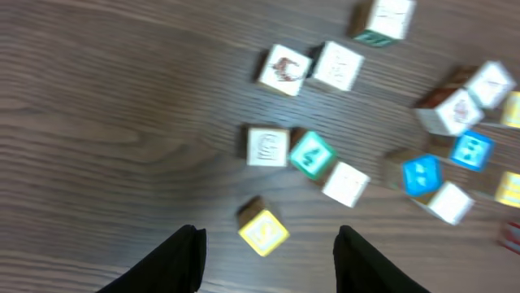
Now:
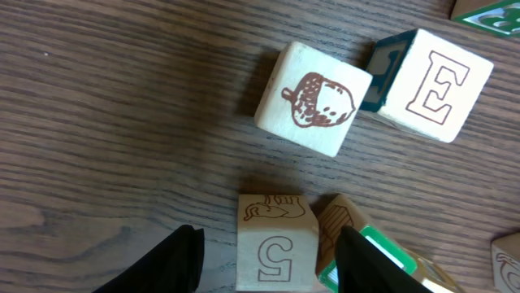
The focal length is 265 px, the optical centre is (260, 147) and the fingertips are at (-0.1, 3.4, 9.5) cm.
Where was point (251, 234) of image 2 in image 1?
[255, 132]
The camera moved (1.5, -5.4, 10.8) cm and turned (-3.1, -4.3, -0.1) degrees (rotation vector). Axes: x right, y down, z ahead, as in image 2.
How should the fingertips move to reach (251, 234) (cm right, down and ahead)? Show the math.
In image 1: (255, 132)
Lens distortion: small
Corrected for the turn = (255, 132) rotated by (3.1, 4.3, 0.1) degrees = (275, 118)
Disparity in y = 118 - 234 = -116 px
Pixels from centre = 118 - 147 = -29 px
Depth = (focal length * move down - pixels from centre * move ahead) / disparity = (265 * (-5.4) - (-29) * 10.8) / (-116) = (-1431 - (-313.2)) / (-116) = -1117.8 / (-116) = 9.6 cm
Right of the camera = (x - centre x) * depth / focal length = (251 - 260) * 9.6 / 265 = -0.3 cm
Down from the camera = (y - centre y) * depth / focal length = (234 - 147) * 9.6 / 265 = 3.2 cm
Offset = (right, down, depth) - fingertips = (-0.3, 3.2, 9.6) - (-0.1, 3.4, 9.5) = (-0.2, -0.2, 0.1) cm
Between the fingers? yes
